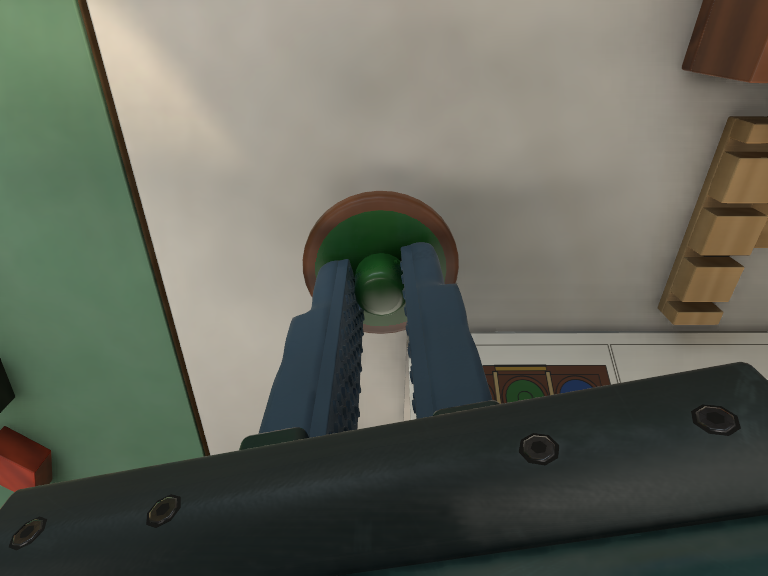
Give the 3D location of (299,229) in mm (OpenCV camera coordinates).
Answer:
(-41, -29, 225)

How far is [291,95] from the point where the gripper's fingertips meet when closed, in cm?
9.6

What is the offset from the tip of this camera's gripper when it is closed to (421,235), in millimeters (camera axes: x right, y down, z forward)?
(13, -14, -5)

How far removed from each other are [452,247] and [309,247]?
0.153ft

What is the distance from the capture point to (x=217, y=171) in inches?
8.25

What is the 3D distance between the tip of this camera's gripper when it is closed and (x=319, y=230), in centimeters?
2.6

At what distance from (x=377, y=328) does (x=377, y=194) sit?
0.163 feet

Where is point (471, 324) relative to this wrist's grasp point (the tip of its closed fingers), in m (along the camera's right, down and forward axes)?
(0.049, 0.024, 0.103)

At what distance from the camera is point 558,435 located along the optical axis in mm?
58

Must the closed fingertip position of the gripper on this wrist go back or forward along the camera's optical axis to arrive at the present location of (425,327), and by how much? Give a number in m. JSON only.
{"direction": "back", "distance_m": 0.047}

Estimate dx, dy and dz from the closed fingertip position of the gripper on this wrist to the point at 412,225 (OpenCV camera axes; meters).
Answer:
(0.010, -0.017, -0.007)

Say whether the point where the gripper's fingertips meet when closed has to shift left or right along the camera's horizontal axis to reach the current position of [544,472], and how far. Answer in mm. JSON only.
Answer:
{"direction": "right", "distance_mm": 20}

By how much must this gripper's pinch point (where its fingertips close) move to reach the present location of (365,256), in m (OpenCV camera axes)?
(-0.005, -0.007, -0.001)

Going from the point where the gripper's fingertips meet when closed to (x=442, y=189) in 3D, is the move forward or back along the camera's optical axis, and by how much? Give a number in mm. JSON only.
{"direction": "forward", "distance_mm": 63}

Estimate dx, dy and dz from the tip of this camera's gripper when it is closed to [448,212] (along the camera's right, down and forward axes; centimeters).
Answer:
(3.2, -3.3, 6.9)

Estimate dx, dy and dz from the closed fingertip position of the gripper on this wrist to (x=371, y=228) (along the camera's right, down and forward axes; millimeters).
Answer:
(-3, -16, -6)

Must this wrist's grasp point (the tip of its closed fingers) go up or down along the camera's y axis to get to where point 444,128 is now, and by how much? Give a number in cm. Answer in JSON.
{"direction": "up", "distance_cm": 6.7}

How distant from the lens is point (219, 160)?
20.7 cm

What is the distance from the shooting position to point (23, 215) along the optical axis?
0.219m

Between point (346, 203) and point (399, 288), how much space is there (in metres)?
0.031
